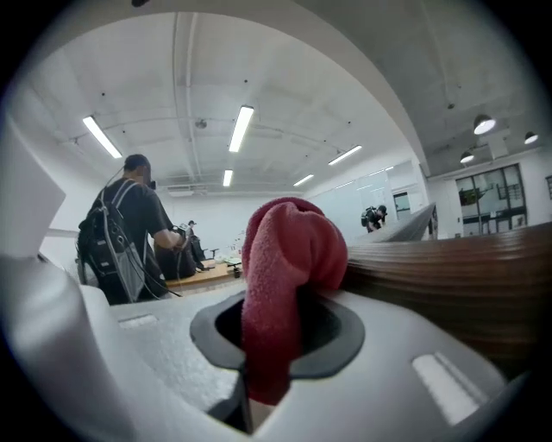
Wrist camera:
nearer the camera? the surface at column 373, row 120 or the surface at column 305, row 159 surface at column 373, row 120
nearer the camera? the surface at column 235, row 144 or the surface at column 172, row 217 surface at column 235, row 144
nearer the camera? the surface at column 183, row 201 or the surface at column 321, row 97 surface at column 321, row 97
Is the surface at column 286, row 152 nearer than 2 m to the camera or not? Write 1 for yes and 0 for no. 0
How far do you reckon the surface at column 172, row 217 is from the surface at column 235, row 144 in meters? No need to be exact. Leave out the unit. 4.0
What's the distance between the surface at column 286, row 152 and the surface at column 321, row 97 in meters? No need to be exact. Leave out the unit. 2.2
